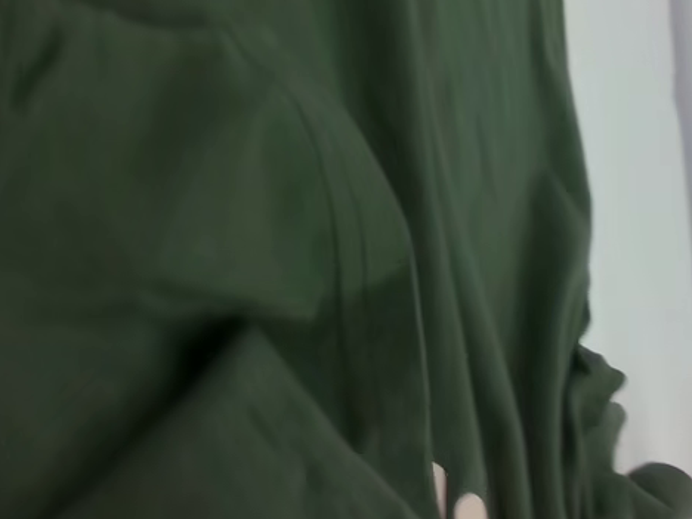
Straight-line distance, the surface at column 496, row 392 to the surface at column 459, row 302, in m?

The distance is about 0.040 m.

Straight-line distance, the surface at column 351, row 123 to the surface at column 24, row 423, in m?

The distance is about 0.141 m.

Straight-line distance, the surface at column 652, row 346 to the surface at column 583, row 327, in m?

The distance is about 0.223 m.

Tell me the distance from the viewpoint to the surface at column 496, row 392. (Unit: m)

I'd estimate 0.315 m.

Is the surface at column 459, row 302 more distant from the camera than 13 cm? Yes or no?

Yes.

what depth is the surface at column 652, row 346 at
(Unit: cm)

About 62.1 cm.

